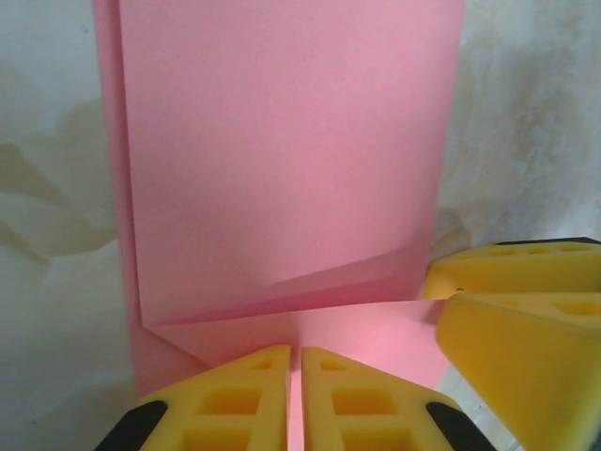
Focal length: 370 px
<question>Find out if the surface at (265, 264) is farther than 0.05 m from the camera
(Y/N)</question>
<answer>Y.</answer>
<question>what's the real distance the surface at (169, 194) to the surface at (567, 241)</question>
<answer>~0.129 m</answer>
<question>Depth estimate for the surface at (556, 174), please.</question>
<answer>Looks like 0.180 m.</answer>
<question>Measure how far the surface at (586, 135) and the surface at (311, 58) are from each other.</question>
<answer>0.182 m</answer>
